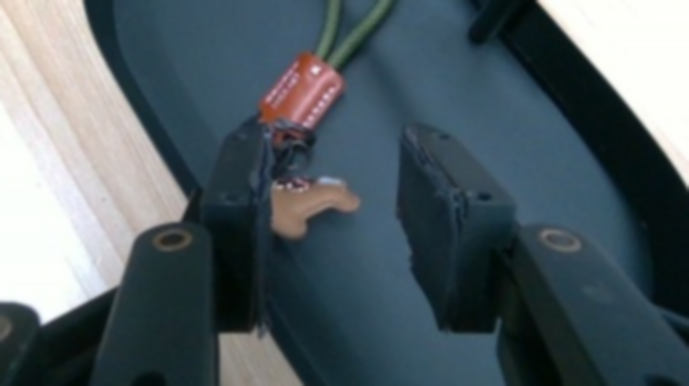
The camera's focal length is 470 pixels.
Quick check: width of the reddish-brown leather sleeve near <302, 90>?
That'd be about 2.5 cm.
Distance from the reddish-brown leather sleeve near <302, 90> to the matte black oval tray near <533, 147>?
I get 10.0 cm.
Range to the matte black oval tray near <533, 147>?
Roughly 19.9 cm from the viewpoint.
